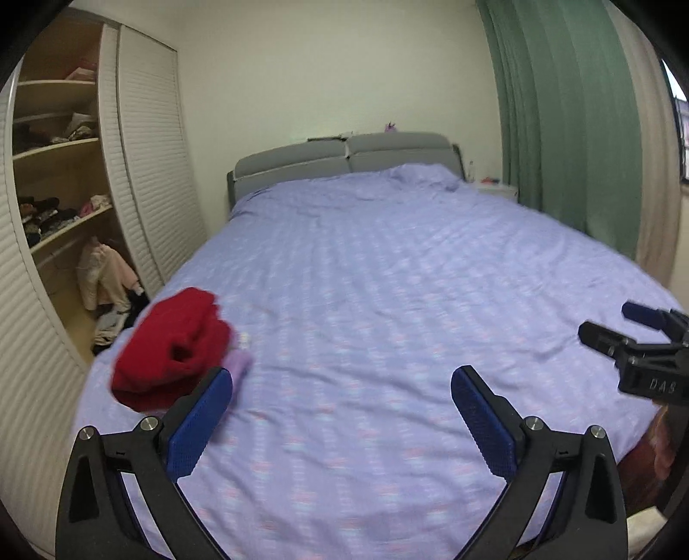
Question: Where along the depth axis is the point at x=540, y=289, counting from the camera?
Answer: About 48.1 centimetres.

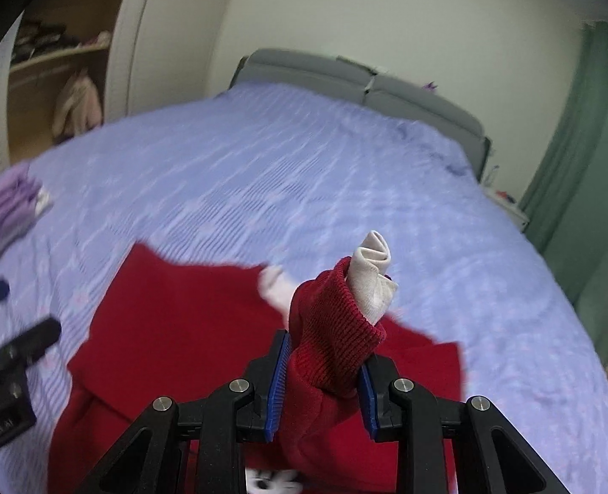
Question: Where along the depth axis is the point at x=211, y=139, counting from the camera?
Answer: About 60.1 centimetres.

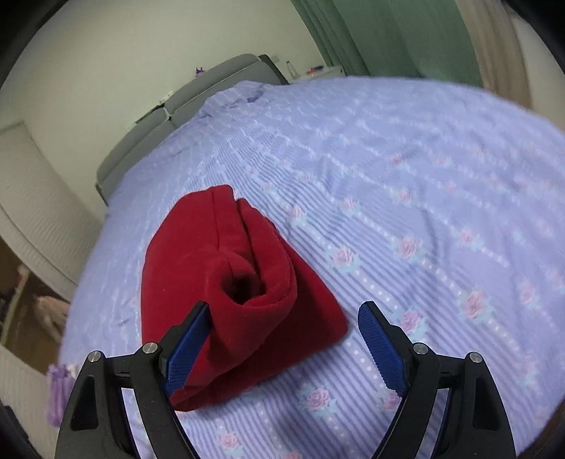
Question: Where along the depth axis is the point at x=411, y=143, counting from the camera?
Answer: About 23.1 centimetres.

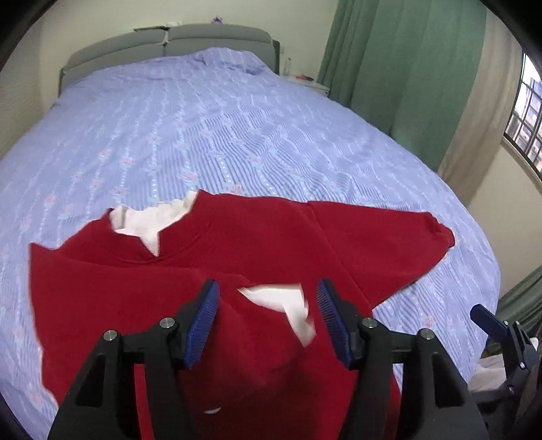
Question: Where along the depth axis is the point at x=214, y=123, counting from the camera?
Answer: About 38.0 centimetres.

